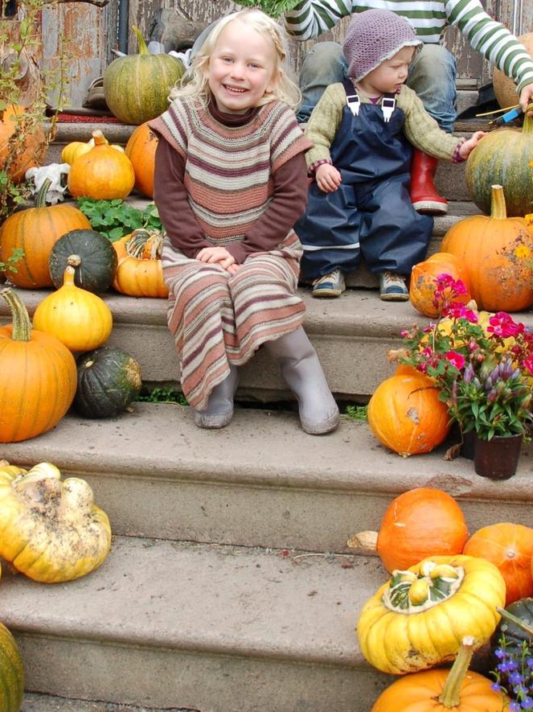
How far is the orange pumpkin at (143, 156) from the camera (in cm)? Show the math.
Edges: (146, 122), (140, 194)
Actual size ≈ 32.2 cm
Size in pixels = √((146 − 140)² + (194 − 122)²) = 72 px
Focal length ≈ 940 px
Depth = focal length × actual size ÷ size in pixels = 940 × 32.2 ÷ 72 = 420.4 cm
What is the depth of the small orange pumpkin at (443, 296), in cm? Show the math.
Edges: (409, 299), (464, 271)
Actual size ≈ 21.1 cm
Size in pixels = √((464 − 409)² + (299 − 271)²) = 62 px
Depth = focal length × actual size ÷ size in pixels = 940 × 21.1 ÷ 62 = 319.9 cm
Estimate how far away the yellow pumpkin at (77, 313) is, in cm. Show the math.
Edges: (47, 295), (107, 340)
Actual size ≈ 25.8 cm
Size in pixels = √((107 − 47)² + (340 − 295)²) = 75 px
Depth = focal length × actual size ÷ size in pixels = 940 × 25.8 ÷ 75 = 323.4 cm
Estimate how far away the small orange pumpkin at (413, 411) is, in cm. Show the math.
Edges: (407, 365), (407, 457)
Actual size ≈ 27.3 cm
Size in pixels = 457 − 365 = 92 px
Depth = focal length × actual size ÷ size in pixels = 940 × 27.3 ÷ 92 = 278.9 cm
